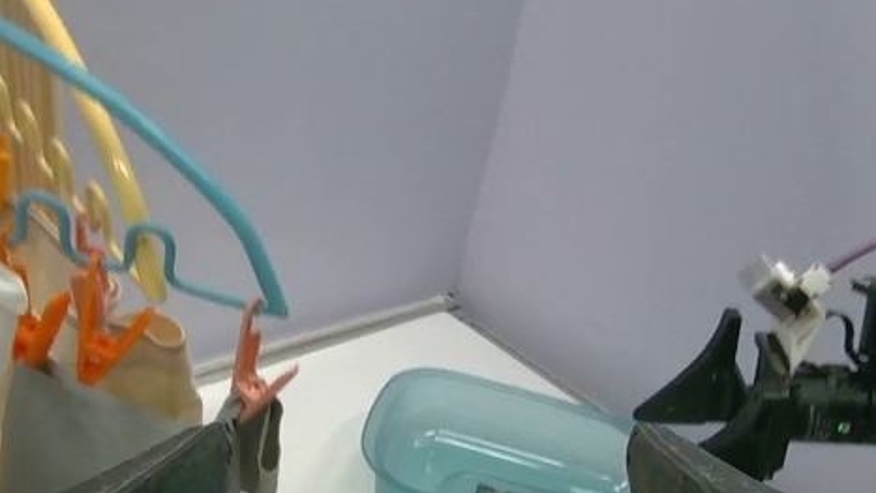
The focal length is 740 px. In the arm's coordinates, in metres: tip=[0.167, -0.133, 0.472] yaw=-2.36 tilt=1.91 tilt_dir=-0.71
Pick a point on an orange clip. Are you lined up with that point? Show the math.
Orange clip: at (102, 349)
Going straight down, the gripper lands: below the image
Offset right in the image ≈ -0.153 m
Offset up in the image ≈ 0.205 m
Image right, in the arm's axes = (cos(yaw), sin(yaw)) = (cos(-2.36), sin(-2.36)) = (-0.710, -0.704)
Image up, in the arm's axes = (-sin(yaw), cos(yaw)) = (0.704, -0.710)
Move = offset right × image right + offset up × image up = -0.153 × (-0.710, -0.704) + 0.205 × (0.704, -0.710) = (0.253, -0.038) m
New position = tip + move = (0.167, -0.133) + (0.253, -0.038) = (0.420, -0.171) m
Length of the move = √(0.253² + (-0.038)²) = 0.256 m
Lined up (within 0.02 m)? 0.256 ≥ 0.02, so no
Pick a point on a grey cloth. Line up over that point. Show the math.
Grey cloth: at (64, 433)
Going straight down, the gripper lands: below the image
Offset right in the image ≈ -0.168 m
Offset up in the image ≈ 0.190 m
Image right, in the arm's axes = (cos(yaw), sin(yaw)) = (cos(-2.36), sin(-2.36)) = (-0.710, -0.704)
Image up, in the arm's axes = (-sin(yaw), cos(yaw)) = (0.704, -0.710)
Move = offset right × image right + offset up × image up = -0.168 × (-0.710, -0.704) + 0.190 × (0.704, -0.710) = (0.253, -0.017) m
New position = tip + move = (0.167, -0.133) + (0.253, -0.017) = (0.420, -0.150) m
Length of the move = √(0.253² + (-0.017)²) = 0.254 m
Lined up to begin with (within 0.02 m)? 0.254 ≥ 0.02, so no
